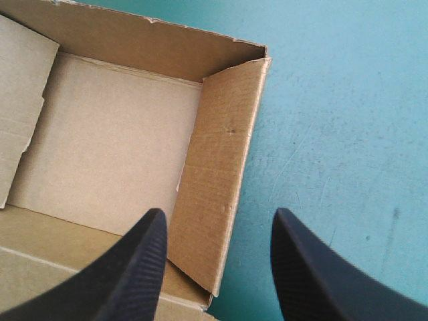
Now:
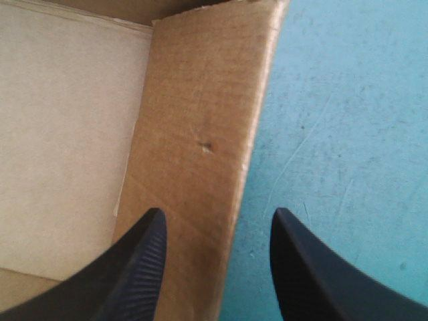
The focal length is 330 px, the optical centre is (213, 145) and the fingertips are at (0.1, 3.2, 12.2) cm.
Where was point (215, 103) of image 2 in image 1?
[236, 110]
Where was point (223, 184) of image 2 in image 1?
[239, 144]
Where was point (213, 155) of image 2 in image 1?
[235, 134]
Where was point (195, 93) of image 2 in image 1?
[226, 109]
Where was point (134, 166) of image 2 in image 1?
[190, 158]
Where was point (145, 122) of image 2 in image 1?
[197, 132]
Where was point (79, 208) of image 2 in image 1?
[152, 192]
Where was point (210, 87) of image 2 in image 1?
[234, 104]
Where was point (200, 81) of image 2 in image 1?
[228, 102]
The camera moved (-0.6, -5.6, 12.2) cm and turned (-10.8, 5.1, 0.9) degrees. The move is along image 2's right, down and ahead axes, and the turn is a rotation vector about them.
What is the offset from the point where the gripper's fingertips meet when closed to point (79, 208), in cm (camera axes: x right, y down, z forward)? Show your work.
Same point in image 1: (152, 192)
Lens distortion: small
Without the rotation = (152, 192) rotated by (10.8, -5.1, -0.9) degrees = (122, 131)
Parallax in y = 131 - 208 = -77 px
Pixels from centre = 131 - 145 = -14 px
Depth = (focal length * move down - pixels from centre * move ahead) / parallax = (330 * (-5.6) - (-14) * 12.2) / (-77) = (-1848 - (-170.8)) / (-77) = -1677.2 / (-77) = 21.8 cm
Right of the camera ≈ -8.7 cm
Down from the camera ≈ 4.2 cm
Offset = (right, down, depth) - fingertips = (-8.7, 4.2, 21.8) - (0.1, 3.2, 12.2) = (-8.8, 1.0, 9.6) cm
Between the fingers? no
